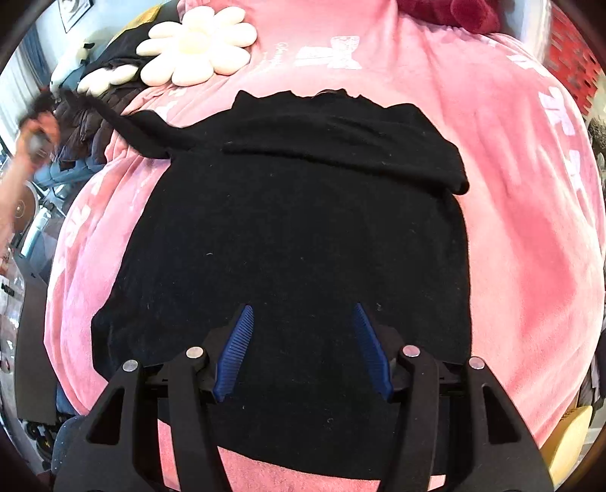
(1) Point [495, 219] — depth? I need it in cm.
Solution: That's 23.9 cm.
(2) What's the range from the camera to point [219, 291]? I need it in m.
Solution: Roughly 0.195 m.
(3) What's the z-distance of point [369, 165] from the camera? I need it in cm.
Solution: 25.1 cm.
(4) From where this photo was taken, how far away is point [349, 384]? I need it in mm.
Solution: I'd estimate 150 mm.
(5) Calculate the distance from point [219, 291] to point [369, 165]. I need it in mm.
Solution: ~207 mm
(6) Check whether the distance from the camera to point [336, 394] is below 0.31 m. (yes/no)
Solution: yes
